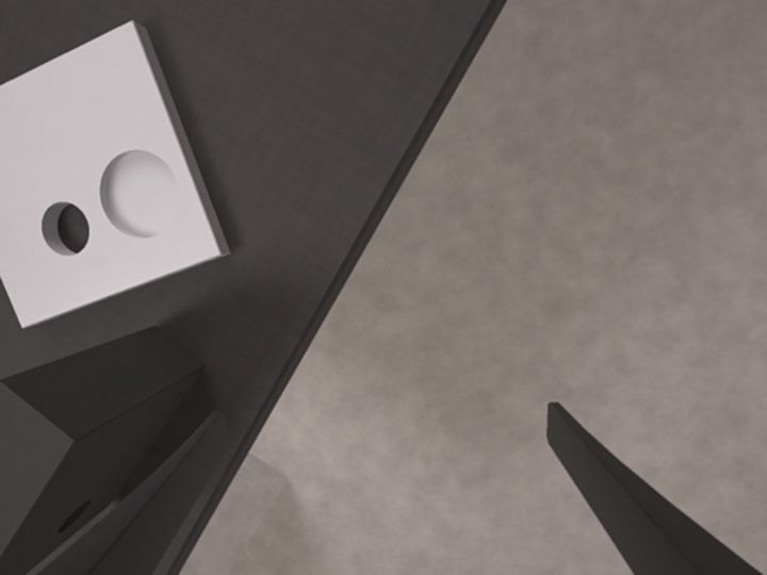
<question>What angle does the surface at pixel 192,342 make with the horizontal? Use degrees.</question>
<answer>0 deg.</answer>
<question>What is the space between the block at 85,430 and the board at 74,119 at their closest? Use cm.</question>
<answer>1.9 centimetres.</answer>
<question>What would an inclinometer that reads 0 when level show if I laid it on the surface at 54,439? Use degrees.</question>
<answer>0 deg.</answer>
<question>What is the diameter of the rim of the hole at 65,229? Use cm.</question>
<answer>2.4 centimetres.</answer>
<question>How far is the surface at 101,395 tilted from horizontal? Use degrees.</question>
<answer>90 deg.</answer>
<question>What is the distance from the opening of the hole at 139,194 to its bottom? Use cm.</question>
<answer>0.4 centimetres.</answer>
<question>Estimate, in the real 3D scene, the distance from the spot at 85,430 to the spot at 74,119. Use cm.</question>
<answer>13.4 centimetres.</answer>
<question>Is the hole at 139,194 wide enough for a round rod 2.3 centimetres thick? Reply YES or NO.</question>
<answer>YES.</answer>
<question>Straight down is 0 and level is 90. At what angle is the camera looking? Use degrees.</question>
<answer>12 deg.</answer>
